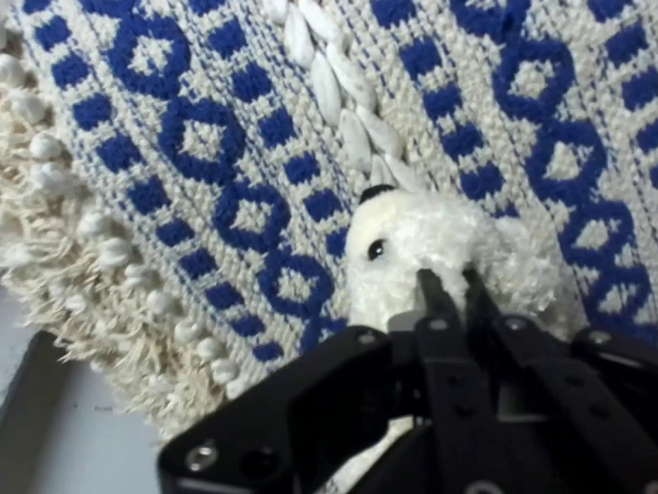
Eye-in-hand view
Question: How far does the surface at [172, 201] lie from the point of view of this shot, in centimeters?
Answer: The camera is 24.1 centimeters from the surface at [172, 201].

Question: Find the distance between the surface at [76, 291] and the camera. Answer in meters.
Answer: Its depth is about 0.270 meters.

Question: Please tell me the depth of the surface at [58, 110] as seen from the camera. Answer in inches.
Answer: The camera is 9.1 inches from the surface at [58, 110].

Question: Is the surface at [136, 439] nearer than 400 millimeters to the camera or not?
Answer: No

